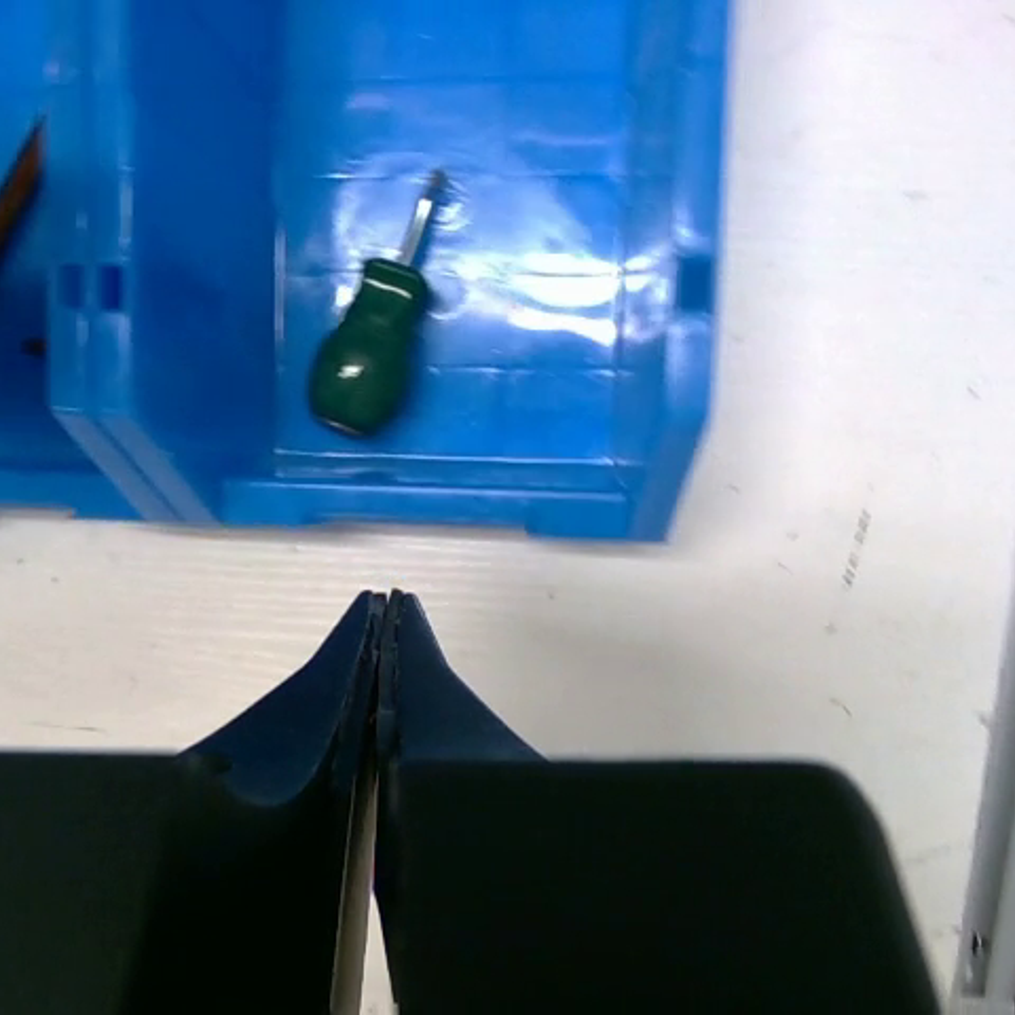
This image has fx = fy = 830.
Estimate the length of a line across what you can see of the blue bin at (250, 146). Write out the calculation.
Physical span ≈ 15.7 cm
Edges: (62, 269), (715, 269)
Span in pixels = 715 - 62 = 653 px
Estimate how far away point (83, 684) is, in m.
0.34
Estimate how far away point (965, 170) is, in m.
0.27
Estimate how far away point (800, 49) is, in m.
0.28
